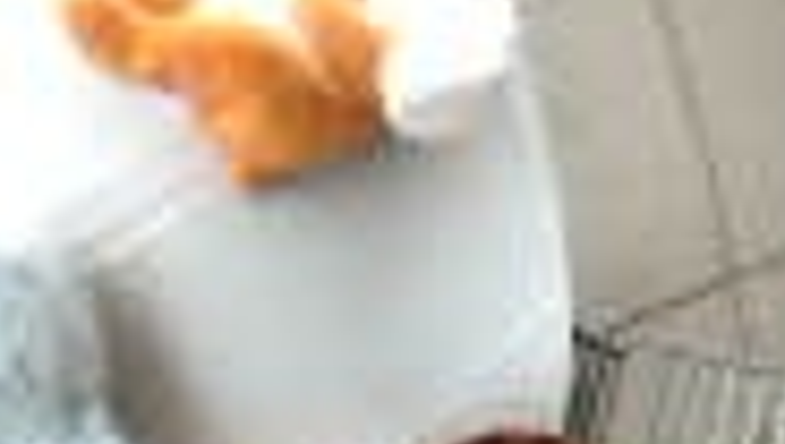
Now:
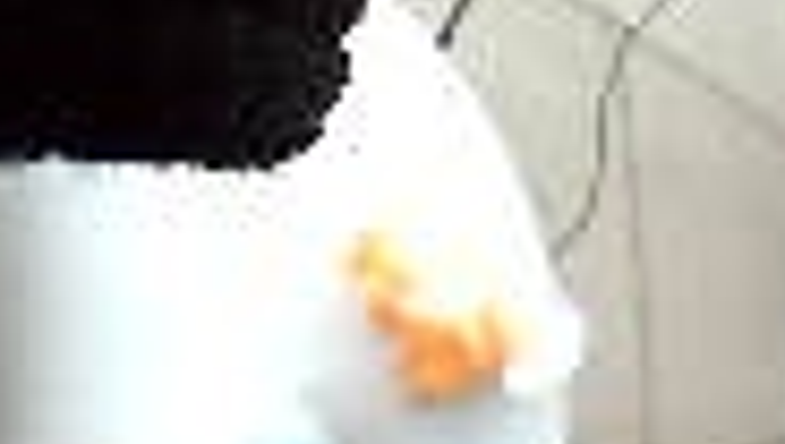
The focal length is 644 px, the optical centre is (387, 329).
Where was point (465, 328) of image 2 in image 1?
[280, 38]
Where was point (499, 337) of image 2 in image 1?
[350, 43]
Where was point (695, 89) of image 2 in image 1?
out of view
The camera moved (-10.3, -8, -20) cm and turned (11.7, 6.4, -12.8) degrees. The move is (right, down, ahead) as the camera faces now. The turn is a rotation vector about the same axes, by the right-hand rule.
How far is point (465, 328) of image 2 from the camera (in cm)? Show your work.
Match in image 1: (280, 38)
Lens distortion: too large to triangulate
Depth ≈ 45.1 cm
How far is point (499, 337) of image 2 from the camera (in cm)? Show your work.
Match in image 1: (350, 43)
Lens distortion: too large to triangulate
Depth ≈ 45.9 cm
